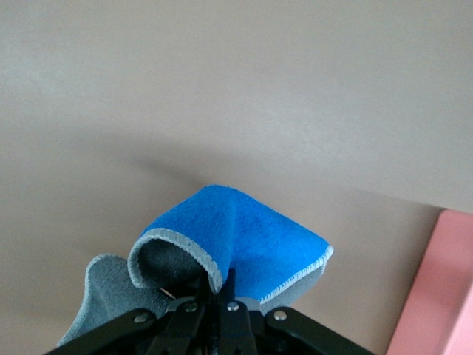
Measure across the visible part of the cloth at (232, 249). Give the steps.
True size ≈ 15.4 cm
Edges: (86, 272), (319, 237)
Size in pixels = √((319 − 86)² + (272 − 237)²) = 236 px
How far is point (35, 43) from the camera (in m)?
0.39
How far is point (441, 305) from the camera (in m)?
0.35
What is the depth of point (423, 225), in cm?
40.8
